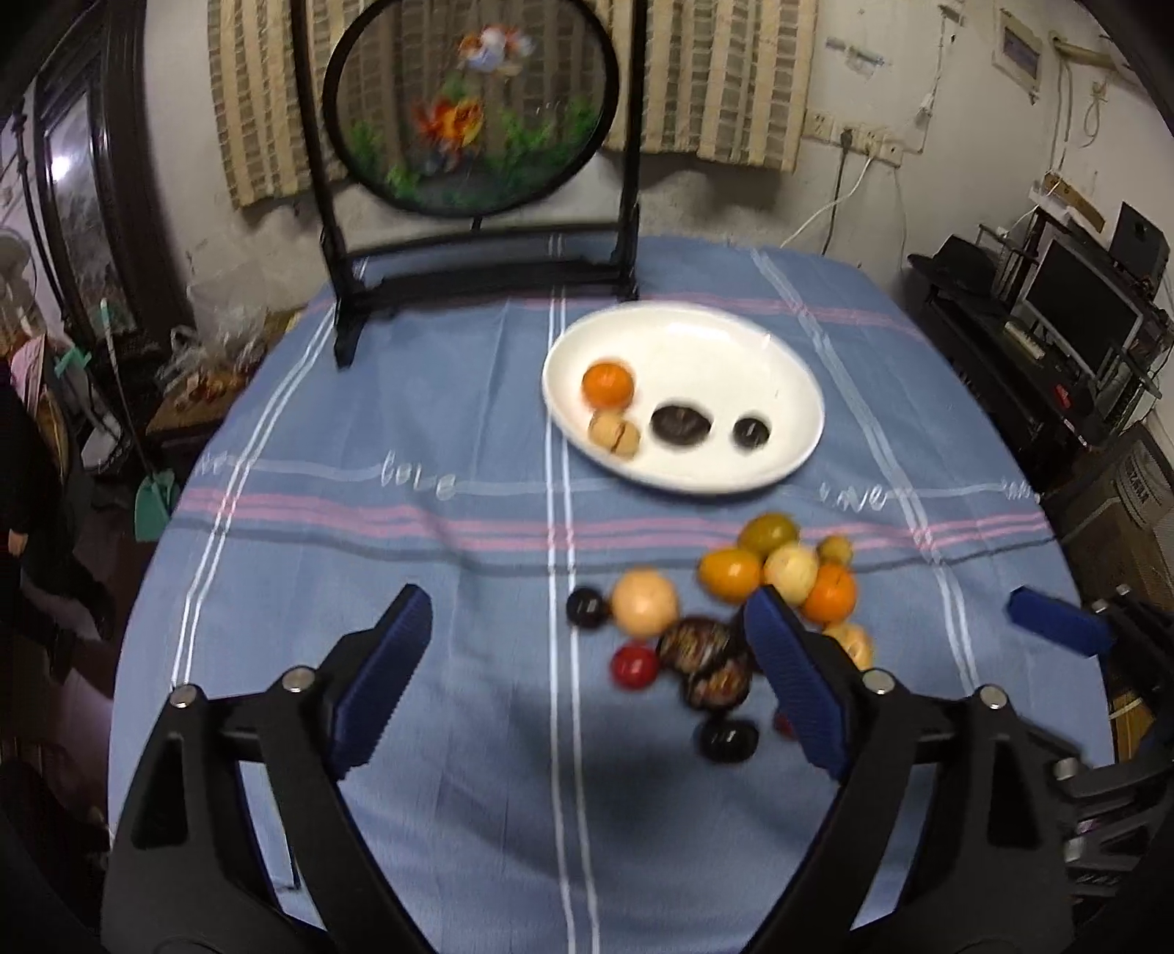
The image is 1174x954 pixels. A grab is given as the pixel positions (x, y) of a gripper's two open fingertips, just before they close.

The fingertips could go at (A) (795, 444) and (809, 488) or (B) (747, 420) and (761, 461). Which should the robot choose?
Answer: B

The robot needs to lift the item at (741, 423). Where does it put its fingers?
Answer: [[721, 439], [775, 443]]

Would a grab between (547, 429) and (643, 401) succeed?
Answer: Yes

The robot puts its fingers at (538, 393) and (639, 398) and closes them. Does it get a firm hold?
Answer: Yes

